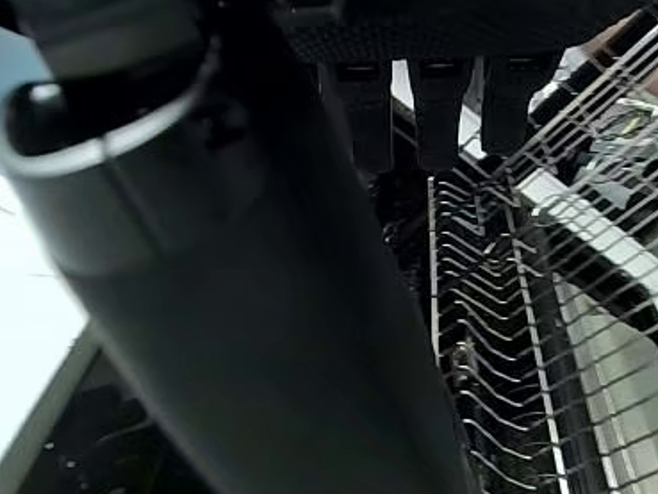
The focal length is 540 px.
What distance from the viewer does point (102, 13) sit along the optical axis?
0.050 meters

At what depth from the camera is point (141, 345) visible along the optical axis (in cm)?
6.0

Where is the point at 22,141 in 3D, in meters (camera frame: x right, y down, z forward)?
(-0.027, -0.010, 0.052)

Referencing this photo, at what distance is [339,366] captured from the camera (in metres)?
0.063

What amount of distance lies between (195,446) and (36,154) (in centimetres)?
3.7

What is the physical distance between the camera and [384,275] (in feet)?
0.217

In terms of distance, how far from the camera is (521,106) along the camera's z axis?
4.83 inches

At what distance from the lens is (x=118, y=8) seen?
4.9 centimetres

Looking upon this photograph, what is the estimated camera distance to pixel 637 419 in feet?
1.479

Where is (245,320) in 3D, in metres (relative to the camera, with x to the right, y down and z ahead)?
(-0.008, 0.007, 0.057)

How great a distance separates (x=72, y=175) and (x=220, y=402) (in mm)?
28

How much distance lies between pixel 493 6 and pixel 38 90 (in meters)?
0.046

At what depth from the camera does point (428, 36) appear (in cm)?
7.0

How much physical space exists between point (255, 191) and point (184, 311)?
0.046ft

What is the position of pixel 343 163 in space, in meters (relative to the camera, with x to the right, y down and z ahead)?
(0.002, -0.010, 0.062)

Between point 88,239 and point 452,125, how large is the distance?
10.5cm

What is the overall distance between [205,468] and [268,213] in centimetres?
3.5

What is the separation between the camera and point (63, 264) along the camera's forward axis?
57 millimetres
